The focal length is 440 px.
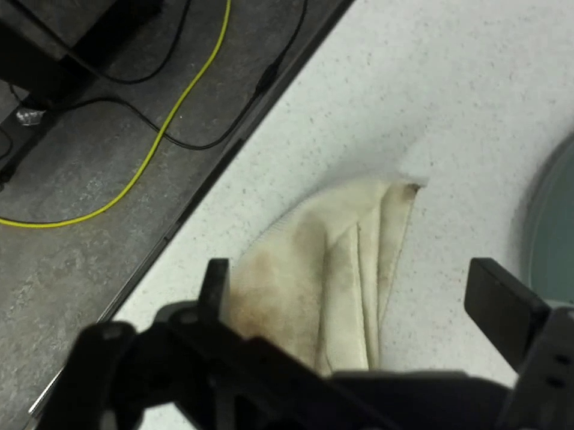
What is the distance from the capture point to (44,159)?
106.7 centimetres

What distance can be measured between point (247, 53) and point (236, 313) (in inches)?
38.29

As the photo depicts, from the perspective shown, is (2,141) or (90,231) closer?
(2,141)

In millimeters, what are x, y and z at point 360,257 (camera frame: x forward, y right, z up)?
(317, 52, -30)

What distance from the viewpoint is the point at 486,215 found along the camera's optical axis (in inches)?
13.07

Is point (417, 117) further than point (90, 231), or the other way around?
point (90, 231)

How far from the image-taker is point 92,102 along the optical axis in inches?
41.94

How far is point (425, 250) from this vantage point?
0.326 m

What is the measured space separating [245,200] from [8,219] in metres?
1.020

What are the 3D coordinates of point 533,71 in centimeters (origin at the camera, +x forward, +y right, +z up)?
(32.3, 17.4, 10.2)

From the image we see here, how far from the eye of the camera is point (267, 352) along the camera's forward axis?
0.094 metres

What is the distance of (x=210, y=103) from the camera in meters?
1.133

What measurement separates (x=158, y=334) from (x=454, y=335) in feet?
0.927

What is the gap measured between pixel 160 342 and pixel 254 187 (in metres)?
0.190

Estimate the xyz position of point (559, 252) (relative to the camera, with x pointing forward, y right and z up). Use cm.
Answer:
(33.5, 19.9, -2.7)

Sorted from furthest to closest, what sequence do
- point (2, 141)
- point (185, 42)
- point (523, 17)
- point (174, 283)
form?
point (185, 42)
point (2, 141)
point (523, 17)
point (174, 283)

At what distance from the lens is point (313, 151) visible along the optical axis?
0.983 ft

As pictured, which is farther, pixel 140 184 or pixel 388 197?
pixel 140 184

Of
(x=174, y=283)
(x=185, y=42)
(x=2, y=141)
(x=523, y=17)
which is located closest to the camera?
(x=174, y=283)

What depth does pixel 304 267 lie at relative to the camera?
0.307m

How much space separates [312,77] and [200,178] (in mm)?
889

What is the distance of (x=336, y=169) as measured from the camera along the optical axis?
305 millimetres

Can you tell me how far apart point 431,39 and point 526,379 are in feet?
0.882
